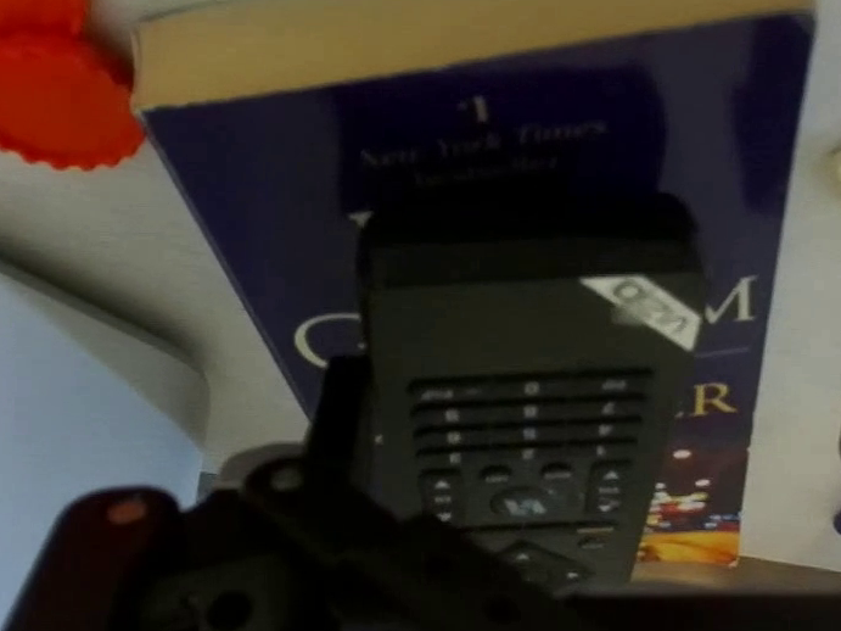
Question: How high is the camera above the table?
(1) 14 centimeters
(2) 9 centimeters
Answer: 1

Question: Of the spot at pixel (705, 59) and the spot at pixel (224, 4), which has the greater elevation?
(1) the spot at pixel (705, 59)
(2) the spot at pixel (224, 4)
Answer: 1

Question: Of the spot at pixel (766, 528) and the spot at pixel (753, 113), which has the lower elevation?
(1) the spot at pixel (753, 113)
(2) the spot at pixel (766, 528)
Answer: 2

